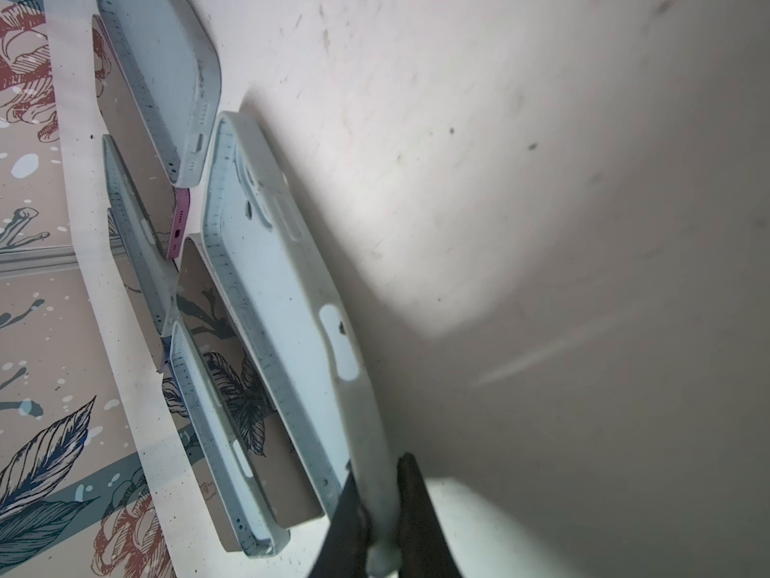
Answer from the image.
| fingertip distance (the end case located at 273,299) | 0.07 m. |
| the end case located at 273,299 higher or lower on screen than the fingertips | Higher. |
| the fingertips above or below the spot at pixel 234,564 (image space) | Above. |
